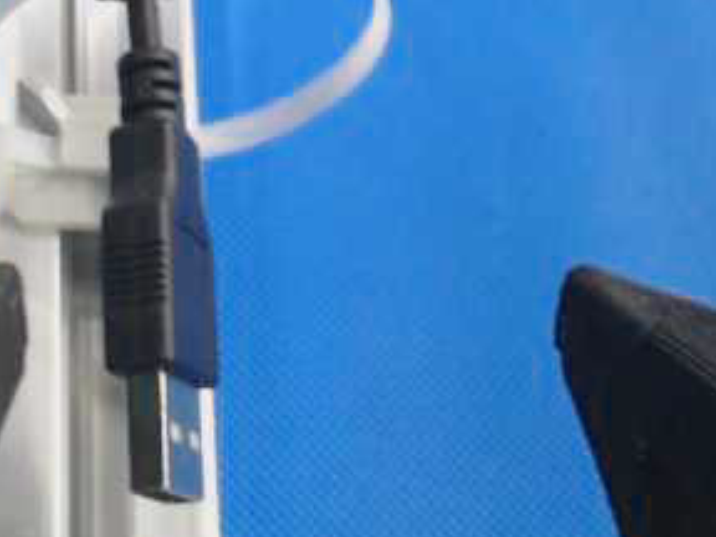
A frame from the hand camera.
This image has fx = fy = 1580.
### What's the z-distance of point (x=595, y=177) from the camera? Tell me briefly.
Looks like 255 millimetres.

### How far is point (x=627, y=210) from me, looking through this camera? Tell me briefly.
Close to 254 millimetres.

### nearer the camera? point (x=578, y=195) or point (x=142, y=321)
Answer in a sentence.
It looks like point (x=142, y=321) is nearer.

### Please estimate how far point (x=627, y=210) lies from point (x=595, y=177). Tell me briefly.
Close to 7 millimetres.

